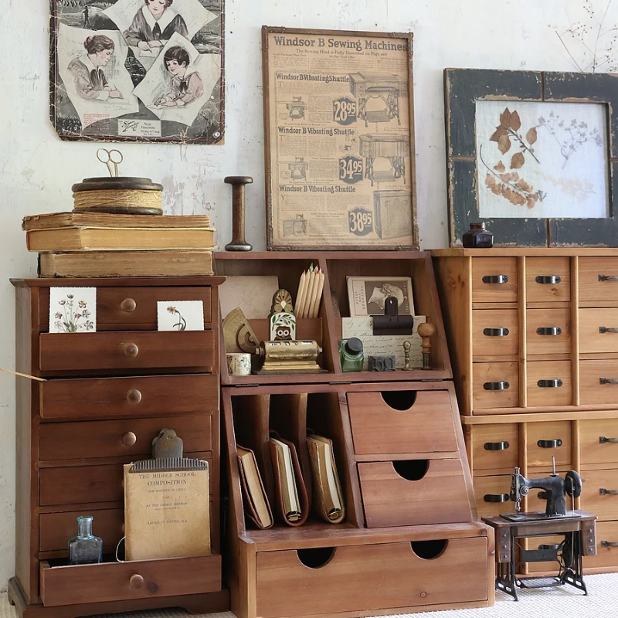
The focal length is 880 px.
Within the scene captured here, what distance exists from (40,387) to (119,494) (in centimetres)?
45

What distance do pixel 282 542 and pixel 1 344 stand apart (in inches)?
52.5

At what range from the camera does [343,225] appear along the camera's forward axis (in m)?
3.65

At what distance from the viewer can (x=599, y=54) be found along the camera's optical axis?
393 cm

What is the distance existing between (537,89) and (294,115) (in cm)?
108

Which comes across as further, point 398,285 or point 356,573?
point 398,285

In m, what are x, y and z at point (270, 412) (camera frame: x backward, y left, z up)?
(-3.56, 0.15, -0.42)

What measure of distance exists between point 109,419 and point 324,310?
37.5 inches

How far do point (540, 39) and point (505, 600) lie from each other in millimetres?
2356

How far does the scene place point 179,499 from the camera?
296cm

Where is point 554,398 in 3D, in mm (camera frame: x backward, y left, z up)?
(-3443, -955, -347)

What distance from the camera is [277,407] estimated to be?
11.5ft

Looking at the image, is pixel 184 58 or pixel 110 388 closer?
pixel 110 388

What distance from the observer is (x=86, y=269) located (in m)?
2.96

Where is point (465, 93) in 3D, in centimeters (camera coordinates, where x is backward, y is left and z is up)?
(-375, -66, 92)

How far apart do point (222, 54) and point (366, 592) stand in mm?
2130

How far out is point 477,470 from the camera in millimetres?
3367

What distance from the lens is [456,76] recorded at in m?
3.75

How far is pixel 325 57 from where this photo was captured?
3650 millimetres

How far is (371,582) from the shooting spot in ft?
9.73

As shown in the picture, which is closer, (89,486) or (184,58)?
(89,486)
